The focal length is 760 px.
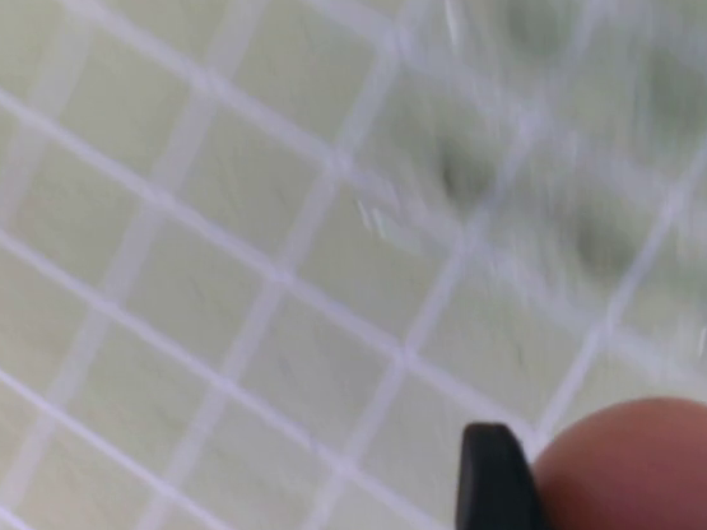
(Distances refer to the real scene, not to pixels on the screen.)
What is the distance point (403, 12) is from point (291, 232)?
8.2 cm

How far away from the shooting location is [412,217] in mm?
256

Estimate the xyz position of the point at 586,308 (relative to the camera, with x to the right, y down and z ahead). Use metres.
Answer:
(0.076, 0.014, 0.251)

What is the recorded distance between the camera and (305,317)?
10.35 inches

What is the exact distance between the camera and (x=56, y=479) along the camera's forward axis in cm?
27.5

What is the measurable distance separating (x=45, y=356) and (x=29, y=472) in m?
0.043

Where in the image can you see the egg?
(656, 480)

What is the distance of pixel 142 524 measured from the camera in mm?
273

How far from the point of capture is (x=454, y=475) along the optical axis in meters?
0.259

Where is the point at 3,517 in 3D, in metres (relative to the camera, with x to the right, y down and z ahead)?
(-0.127, 0.092, 0.278)

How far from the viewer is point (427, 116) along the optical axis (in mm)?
255

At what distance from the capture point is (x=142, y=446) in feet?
0.892

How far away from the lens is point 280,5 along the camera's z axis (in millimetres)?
259

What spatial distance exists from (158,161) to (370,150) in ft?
0.243

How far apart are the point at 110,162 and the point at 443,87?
11.8cm
